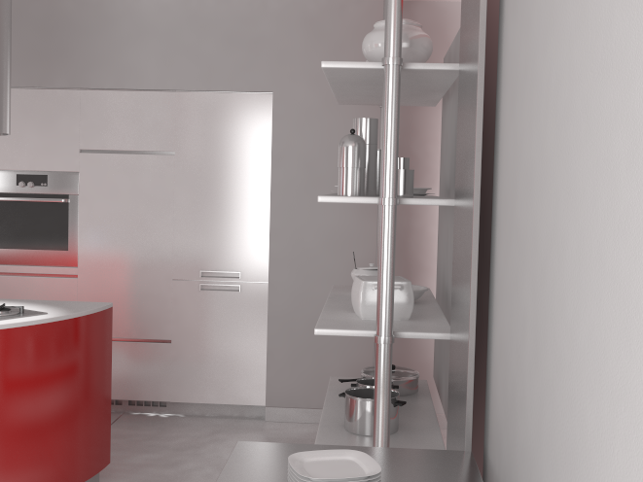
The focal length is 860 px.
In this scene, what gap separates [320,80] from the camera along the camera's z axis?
17.2ft

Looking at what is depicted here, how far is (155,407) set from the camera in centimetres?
548

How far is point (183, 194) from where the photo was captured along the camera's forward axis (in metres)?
5.33

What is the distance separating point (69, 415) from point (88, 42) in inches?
99.1

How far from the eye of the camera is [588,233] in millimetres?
1467

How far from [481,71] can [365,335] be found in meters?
1.19

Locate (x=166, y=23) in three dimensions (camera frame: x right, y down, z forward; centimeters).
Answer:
(-95, -133, 527)

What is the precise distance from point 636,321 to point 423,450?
1518 mm

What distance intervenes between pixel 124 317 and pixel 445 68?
2988mm

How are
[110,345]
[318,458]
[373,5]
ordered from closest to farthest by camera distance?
[318,458]
[110,345]
[373,5]

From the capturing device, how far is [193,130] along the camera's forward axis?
5304 millimetres

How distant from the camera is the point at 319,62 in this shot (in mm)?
5232

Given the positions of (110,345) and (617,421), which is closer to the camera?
(617,421)

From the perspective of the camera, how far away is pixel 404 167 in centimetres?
337

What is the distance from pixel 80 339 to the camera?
386 centimetres

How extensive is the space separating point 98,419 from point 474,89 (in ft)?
8.04

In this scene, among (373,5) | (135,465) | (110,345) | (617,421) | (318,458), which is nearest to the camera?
(617,421)

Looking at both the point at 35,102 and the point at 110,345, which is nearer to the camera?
the point at 110,345

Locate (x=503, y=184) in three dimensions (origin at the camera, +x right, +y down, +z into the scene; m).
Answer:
(0.52, -0.16, 2.44)

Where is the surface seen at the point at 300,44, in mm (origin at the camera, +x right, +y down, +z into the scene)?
(-130, -1200, 5234)

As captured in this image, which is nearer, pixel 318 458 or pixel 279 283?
pixel 318 458

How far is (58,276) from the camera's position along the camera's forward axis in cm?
543

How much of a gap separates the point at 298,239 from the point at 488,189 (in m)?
2.38
